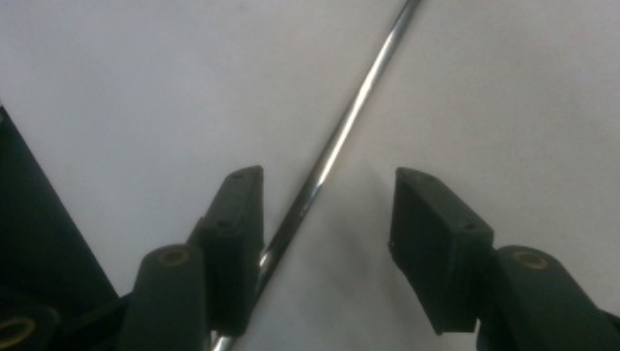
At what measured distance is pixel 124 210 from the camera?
12.0 cm

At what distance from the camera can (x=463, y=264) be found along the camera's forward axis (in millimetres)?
70

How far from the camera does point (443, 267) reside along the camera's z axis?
0.237 feet

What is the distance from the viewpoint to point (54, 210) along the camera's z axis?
6.96 inches

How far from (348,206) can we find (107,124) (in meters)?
0.086

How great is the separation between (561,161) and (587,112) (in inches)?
0.69

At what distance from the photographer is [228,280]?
7.2 centimetres

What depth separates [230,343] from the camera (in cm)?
11.7

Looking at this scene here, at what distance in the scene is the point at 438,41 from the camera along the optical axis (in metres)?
0.120

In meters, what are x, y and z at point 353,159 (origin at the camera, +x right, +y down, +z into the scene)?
(0.014, -0.005, 0.119)

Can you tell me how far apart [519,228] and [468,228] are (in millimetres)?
60

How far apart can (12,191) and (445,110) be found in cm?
20.2

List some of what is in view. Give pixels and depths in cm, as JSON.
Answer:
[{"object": "thin metal chopstick", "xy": [360, 105], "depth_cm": 12.0}]

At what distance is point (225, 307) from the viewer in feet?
0.242

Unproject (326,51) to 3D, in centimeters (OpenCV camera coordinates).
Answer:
(0.5, -4.1, 12.1)
